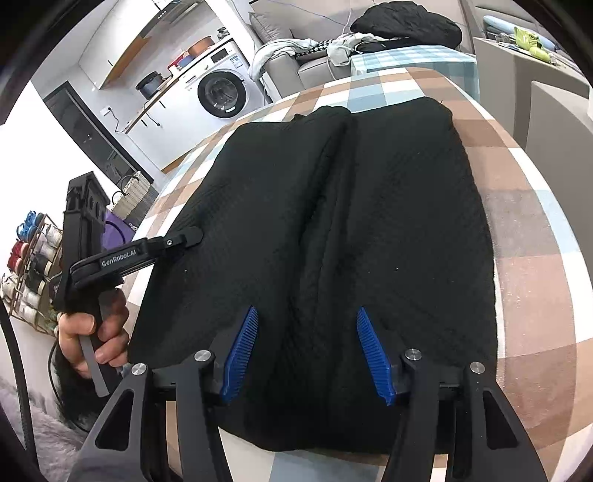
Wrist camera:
Compute the norm of the vector from the surface at (x=420, y=343) to the surface at (x=478, y=173). (Unit: inches) Answer in JSON.
Answer: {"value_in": 5.7}
Compute the norm of the vector from the surface at (x=348, y=423) to the surface at (x=323, y=103). (Unit: inches) Answer in JSON.
Answer: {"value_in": 18.2}
Compute the norm of the vector from the surface at (x=171, y=129) to the surface at (x=185, y=228). (Unit: inches) Answer in JSON.
Answer: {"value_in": 120.9}
Which is closer to the camera if you compare the surface at (x=323, y=103) and the surface at (x=171, y=129)? Answer in JSON.
Answer: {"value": "surface at (x=323, y=103)"}
Which is nearer to us in this shot, the surface at (x=185, y=228) or the surface at (x=478, y=173)? Answer in JSON.
Answer: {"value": "surface at (x=478, y=173)"}
How far does the surface at (x=182, y=246) lie from the point of view of this shot? (Unit: inches) Answer in JSON.
Answer: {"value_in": 8.5}
Quick one: depth of the surface at (x=420, y=343)? (Unit: inches) Answer in JSON.
Answer: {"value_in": 4.5}
Please tell me the depth of the surface at (x=348, y=423) as seen from the camera. (Unit: inches) Answer in JSON.
Answer: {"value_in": 4.1}
